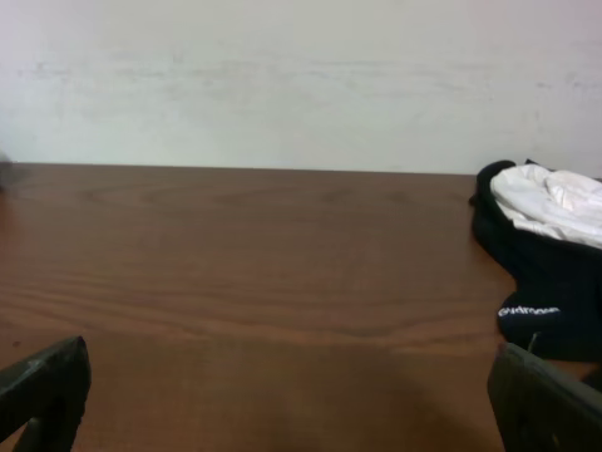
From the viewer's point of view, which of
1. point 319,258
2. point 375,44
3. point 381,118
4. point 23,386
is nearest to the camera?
point 23,386

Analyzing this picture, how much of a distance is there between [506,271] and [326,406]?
24.0 cm

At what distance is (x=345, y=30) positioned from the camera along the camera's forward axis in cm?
52.5

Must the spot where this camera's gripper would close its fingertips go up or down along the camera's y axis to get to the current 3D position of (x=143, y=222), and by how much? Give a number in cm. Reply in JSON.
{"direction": "up", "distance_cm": 3.8}

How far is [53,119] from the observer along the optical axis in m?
0.612

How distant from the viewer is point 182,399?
27.9cm

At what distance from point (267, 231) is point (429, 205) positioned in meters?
0.214

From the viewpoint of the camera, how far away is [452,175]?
61.0 cm

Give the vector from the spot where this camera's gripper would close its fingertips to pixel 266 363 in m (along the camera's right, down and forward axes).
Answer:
(-0.023, 0.069, 0.213)

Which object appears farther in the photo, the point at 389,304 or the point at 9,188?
the point at 9,188

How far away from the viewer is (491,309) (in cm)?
36.1

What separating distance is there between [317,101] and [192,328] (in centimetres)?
36.9

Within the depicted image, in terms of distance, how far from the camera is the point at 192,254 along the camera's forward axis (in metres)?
0.431

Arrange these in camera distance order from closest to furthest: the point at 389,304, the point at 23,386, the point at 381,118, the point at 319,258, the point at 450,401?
the point at 23,386 → the point at 450,401 → the point at 389,304 → the point at 319,258 → the point at 381,118

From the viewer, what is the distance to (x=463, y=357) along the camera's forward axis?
31.4 centimetres

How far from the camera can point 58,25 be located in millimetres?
543

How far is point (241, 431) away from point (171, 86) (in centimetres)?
48.0

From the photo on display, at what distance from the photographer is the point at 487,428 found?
264 mm

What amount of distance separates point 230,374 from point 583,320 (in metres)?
0.280

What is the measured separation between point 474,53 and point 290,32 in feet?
0.789

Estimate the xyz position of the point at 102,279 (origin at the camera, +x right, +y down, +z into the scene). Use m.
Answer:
(-0.194, 0.052, 0.391)

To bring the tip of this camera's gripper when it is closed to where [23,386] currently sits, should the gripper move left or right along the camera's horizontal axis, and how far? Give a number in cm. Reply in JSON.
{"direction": "left", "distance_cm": 4.7}

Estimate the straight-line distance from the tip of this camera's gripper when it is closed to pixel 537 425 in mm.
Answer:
52

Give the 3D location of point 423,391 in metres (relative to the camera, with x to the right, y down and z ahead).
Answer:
(0.086, 0.116, 0.287)

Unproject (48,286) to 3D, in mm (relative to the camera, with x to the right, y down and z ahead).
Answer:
(-242, 58, 381)

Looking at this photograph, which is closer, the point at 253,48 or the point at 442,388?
the point at 442,388

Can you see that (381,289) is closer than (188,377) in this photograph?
No
